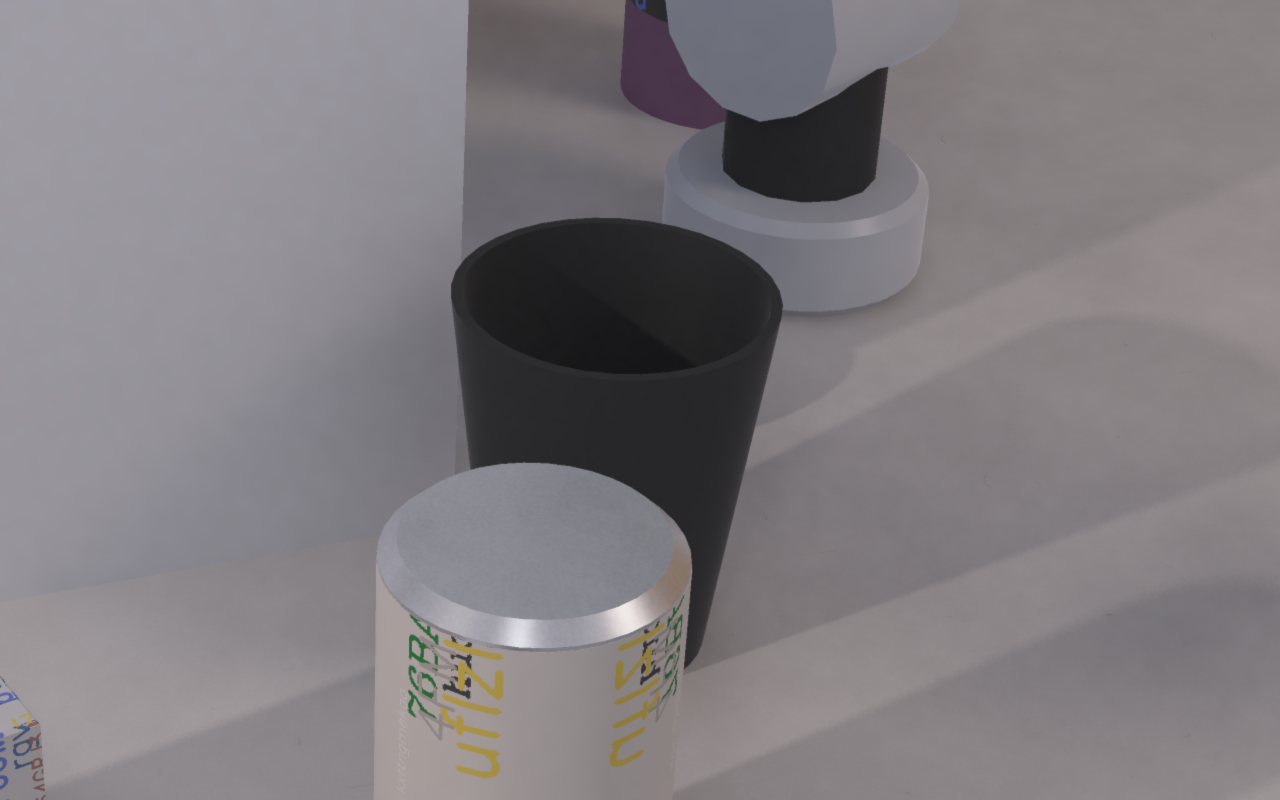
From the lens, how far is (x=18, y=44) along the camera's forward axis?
2.140 feet

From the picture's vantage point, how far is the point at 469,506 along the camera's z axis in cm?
56.7

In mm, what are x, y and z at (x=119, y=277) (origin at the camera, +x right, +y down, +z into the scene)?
(-135, -32, 695)

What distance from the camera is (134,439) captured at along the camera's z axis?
2.369 ft

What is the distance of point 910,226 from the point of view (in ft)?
2.939

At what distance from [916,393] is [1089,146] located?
0.208m

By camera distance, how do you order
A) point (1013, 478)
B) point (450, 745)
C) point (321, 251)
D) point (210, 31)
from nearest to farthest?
point (450, 745)
point (210, 31)
point (321, 251)
point (1013, 478)

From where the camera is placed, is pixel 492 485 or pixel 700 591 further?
pixel 700 591

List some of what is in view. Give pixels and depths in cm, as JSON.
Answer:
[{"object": "cup", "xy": [621, 326], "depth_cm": 73.0}]

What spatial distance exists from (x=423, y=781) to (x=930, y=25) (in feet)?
1.332

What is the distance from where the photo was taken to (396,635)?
1.800 ft

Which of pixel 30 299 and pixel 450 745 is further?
pixel 30 299

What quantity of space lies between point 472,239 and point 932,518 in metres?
0.217

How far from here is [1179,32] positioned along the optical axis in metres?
1.124

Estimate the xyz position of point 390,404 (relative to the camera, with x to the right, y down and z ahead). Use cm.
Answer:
(-7.0, 0.1, 74.9)

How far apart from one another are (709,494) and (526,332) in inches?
2.93

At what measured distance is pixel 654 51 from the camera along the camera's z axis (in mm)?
1009

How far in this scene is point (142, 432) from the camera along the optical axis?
2.369ft
